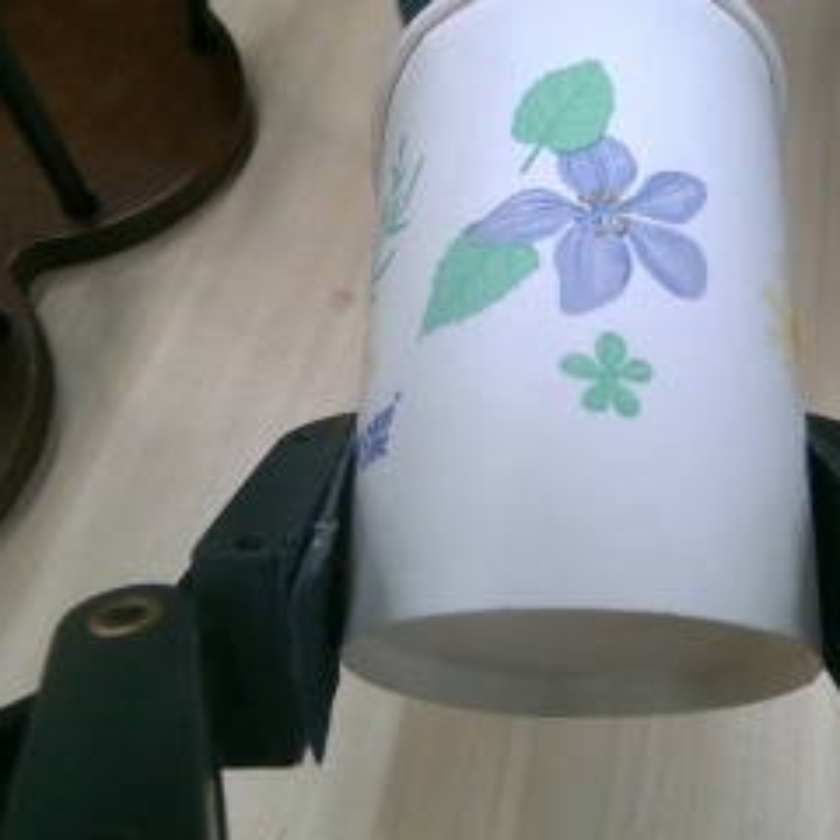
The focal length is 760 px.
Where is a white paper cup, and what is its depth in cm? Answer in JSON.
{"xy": [586, 561], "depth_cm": 6.3}
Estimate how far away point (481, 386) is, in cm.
6.9
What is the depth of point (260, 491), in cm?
7.5
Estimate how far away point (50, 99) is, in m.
0.198
